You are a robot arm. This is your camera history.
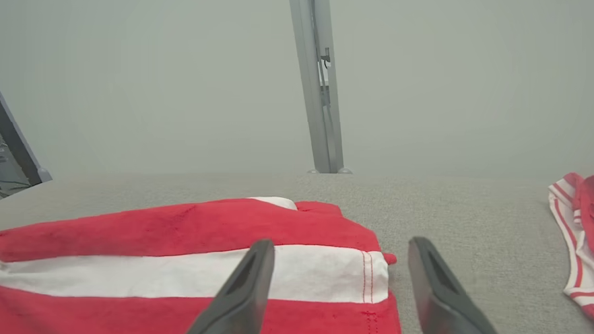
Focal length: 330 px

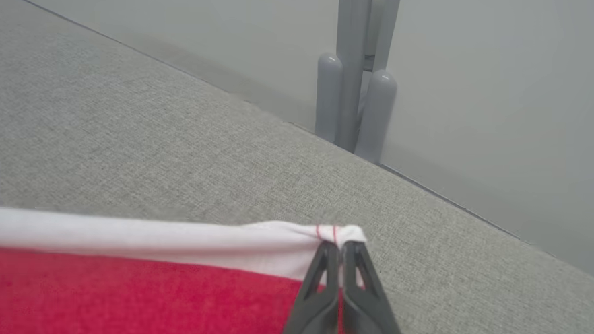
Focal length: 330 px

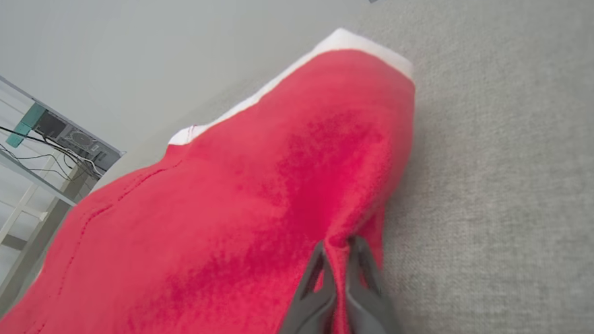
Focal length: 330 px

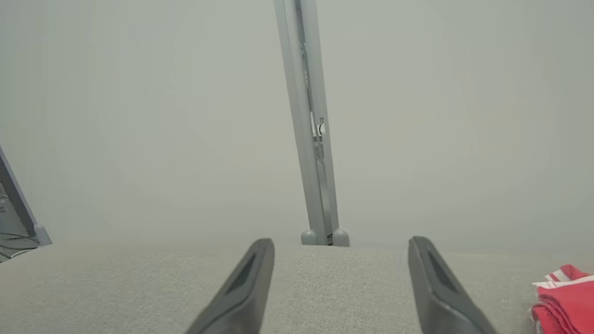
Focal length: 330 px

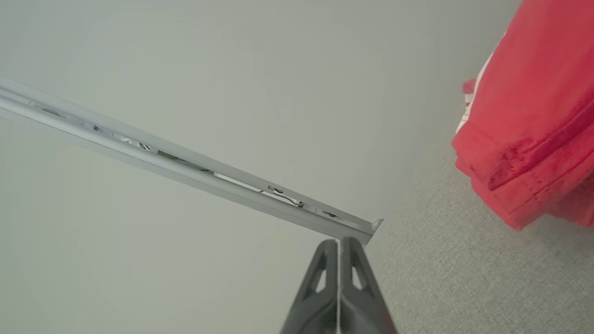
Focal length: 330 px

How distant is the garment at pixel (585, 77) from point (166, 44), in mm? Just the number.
646
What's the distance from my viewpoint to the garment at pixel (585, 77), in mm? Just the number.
126
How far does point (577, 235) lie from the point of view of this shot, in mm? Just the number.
151
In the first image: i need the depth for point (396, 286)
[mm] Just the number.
226
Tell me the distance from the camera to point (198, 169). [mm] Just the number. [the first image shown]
939
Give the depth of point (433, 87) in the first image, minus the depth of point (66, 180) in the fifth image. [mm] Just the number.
-119
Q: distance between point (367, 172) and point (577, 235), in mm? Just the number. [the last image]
568
